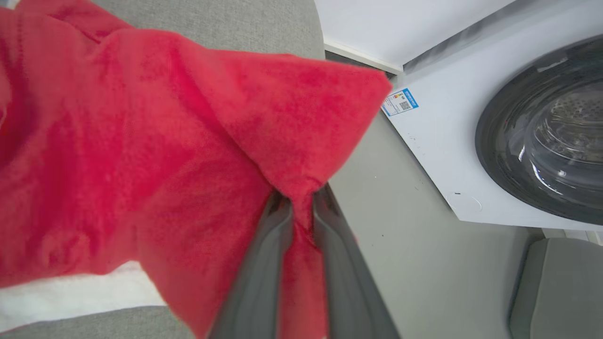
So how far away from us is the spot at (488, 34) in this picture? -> 53.4 cm.
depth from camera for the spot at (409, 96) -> 66.0 cm.
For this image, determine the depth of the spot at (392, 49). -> 64.3 cm.
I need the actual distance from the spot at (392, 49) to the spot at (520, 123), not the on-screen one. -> 36.1 cm.
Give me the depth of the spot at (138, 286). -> 13.0 cm.
